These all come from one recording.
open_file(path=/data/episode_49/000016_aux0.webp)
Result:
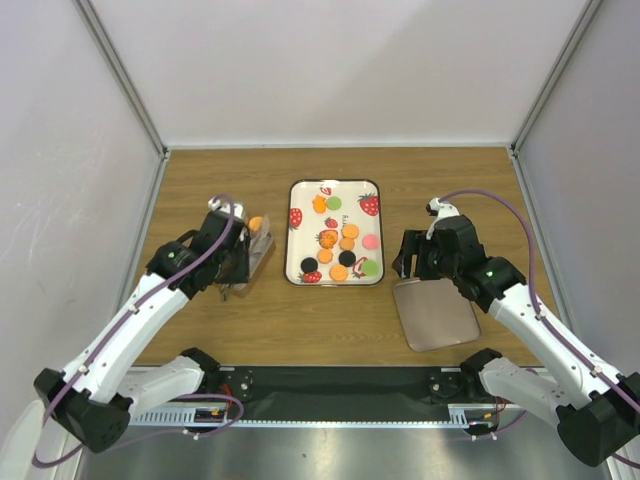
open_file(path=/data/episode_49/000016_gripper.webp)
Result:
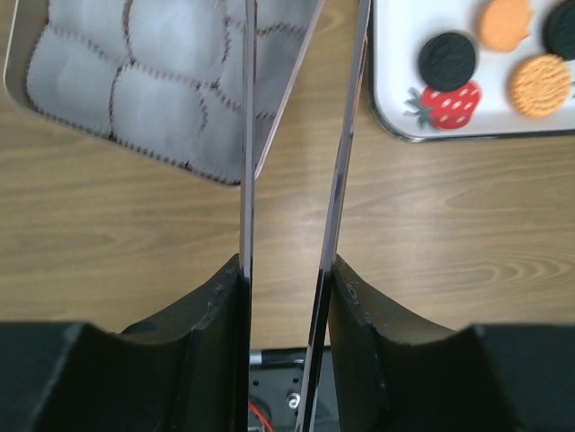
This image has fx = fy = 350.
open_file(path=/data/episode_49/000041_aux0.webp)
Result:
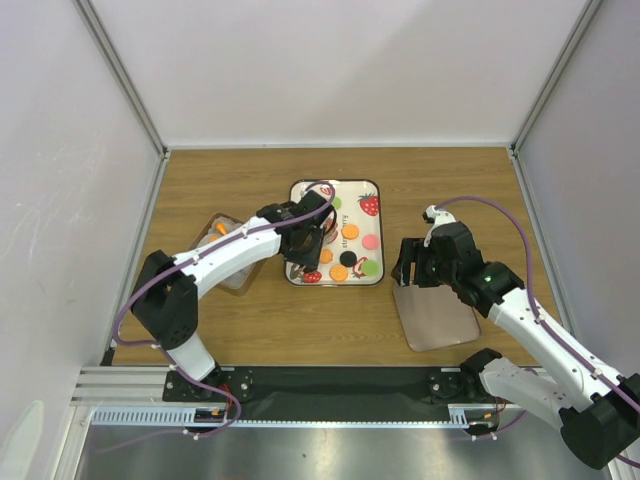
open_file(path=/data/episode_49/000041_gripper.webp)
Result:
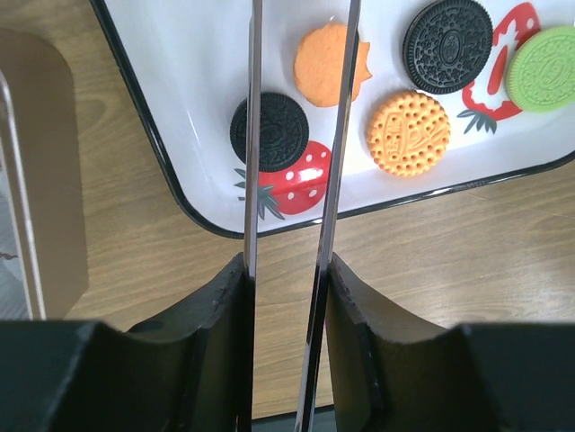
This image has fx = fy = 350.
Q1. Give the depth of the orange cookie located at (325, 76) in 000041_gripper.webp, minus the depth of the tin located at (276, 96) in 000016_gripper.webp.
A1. -3.1 in

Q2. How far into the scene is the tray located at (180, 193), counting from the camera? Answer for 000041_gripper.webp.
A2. around 8.5 in

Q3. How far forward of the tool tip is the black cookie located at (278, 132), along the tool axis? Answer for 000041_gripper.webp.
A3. around 3.3 in

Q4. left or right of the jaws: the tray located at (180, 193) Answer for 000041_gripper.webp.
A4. left

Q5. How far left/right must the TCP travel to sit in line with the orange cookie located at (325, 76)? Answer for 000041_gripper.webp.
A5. right: 0.8 in

